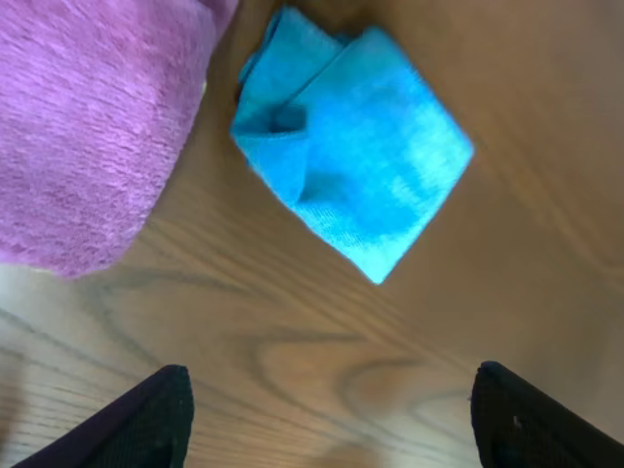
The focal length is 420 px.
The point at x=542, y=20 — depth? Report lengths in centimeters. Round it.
approx. 36 centimetres

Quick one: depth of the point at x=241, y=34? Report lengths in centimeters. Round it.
approx. 26 centimetres

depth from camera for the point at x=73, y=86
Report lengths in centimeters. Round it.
approx. 17 centimetres

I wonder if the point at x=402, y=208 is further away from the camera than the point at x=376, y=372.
no

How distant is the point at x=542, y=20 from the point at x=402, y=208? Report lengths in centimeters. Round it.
approx. 23 centimetres

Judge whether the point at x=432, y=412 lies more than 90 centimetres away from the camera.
no

